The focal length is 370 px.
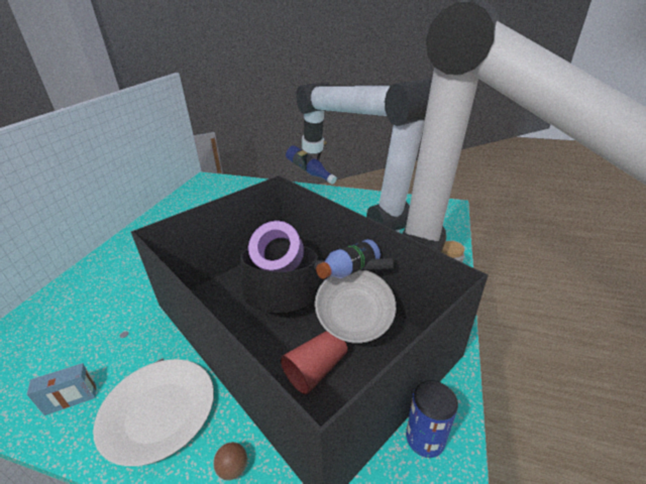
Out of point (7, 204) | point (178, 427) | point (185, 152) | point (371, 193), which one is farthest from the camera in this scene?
point (185, 152)

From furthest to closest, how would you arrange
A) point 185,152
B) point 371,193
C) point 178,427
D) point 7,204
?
point 185,152 > point 371,193 > point 7,204 > point 178,427

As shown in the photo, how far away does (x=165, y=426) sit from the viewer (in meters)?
0.65

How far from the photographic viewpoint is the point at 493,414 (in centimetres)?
159.4

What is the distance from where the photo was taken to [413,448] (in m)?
0.60

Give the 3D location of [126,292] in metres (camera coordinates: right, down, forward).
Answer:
(-0.510, 0.132, 0.950)

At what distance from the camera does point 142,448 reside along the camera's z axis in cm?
61.6

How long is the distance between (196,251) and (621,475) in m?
1.75

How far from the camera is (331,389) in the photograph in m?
0.70

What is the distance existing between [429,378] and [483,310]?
5.393 feet

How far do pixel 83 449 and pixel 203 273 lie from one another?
43.9cm

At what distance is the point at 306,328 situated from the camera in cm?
83.2

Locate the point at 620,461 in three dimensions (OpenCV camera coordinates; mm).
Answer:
(1161, 858, 1428)

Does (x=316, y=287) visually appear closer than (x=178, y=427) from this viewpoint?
No

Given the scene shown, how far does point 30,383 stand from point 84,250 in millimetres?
519

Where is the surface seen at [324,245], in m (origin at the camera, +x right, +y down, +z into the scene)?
(0.004, 0.009, 0.971)

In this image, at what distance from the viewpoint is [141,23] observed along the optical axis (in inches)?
90.51

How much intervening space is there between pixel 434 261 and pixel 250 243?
39.7cm

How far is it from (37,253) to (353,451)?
0.93 m

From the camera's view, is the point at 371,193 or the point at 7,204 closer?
the point at 7,204

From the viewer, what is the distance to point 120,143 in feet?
3.79

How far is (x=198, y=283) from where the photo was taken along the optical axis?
959 mm
